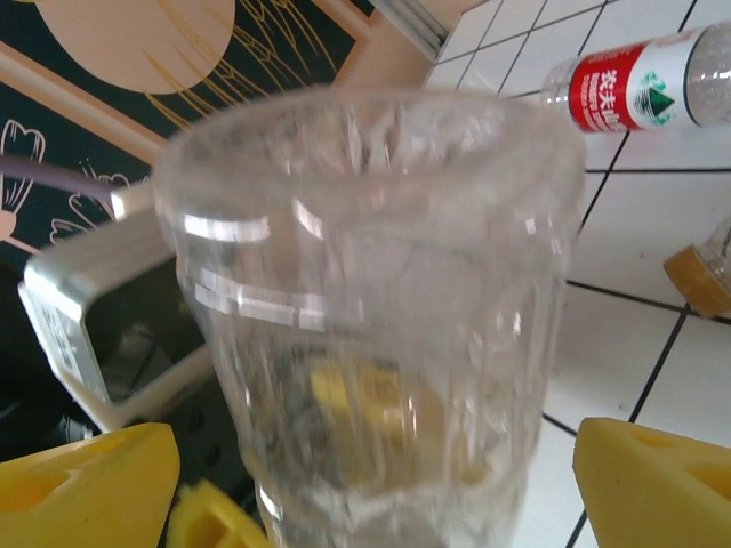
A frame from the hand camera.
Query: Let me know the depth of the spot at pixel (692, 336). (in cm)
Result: 26.8 centimeters
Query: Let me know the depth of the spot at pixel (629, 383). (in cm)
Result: 28.3 centimeters
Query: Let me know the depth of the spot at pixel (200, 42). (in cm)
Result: 64.6 centimeters
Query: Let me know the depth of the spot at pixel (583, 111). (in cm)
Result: 35.3 centimeters
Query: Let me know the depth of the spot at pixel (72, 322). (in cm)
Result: 10.4 centimeters
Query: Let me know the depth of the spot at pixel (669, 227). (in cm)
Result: 30.7 centimeters
